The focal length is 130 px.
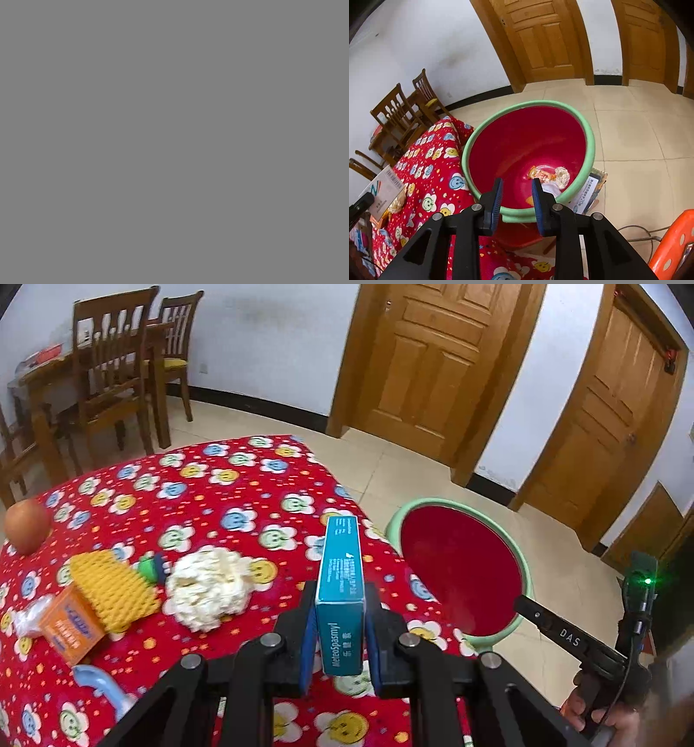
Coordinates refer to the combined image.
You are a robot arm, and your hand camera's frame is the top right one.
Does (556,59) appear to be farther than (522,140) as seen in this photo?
Yes

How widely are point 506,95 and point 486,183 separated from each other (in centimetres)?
158.5

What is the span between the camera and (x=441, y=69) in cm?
149.0

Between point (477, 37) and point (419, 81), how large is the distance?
1066mm

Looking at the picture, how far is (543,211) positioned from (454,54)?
1.95m

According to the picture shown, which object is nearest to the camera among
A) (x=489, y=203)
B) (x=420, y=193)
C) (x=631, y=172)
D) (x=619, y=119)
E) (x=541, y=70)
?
(x=489, y=203)

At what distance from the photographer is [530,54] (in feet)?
4.35

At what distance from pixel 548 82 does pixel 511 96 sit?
508 millimetres

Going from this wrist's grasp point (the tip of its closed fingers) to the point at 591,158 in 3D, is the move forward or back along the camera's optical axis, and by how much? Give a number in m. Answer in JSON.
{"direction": "forward", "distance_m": 0.040}

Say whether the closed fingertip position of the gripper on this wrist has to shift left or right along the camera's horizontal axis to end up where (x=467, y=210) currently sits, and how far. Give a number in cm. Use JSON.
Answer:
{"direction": "left", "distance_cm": 3.3}

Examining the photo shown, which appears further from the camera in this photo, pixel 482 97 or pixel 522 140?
pixel 482 97

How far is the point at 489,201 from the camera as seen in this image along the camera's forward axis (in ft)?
0.28

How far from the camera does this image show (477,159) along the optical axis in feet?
0.93

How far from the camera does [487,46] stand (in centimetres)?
115.0

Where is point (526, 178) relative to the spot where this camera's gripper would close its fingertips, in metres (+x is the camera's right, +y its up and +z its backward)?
(0.026, -0.071, -0.316)

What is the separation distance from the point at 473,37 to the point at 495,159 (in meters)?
1.54

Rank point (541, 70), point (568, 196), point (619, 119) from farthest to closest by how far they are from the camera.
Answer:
point (541, 70)
point (619, 119)
point (568, 196)

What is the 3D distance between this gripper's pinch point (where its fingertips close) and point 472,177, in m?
0.14

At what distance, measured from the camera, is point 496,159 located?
0.35 m

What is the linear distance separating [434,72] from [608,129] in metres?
2.36

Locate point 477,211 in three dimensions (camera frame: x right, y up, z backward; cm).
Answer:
(-2.5, -3.9, -7.2)

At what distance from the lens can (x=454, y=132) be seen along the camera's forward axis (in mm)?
351

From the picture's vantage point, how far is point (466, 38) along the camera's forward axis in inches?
42.68

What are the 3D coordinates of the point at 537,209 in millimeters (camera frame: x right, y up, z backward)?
(13, -42, -84)

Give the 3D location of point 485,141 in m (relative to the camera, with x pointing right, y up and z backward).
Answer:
(-0.076, 0.014, -0.304)

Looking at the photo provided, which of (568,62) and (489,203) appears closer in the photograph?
(489,203)

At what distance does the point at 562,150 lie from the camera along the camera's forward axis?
360 millimetres
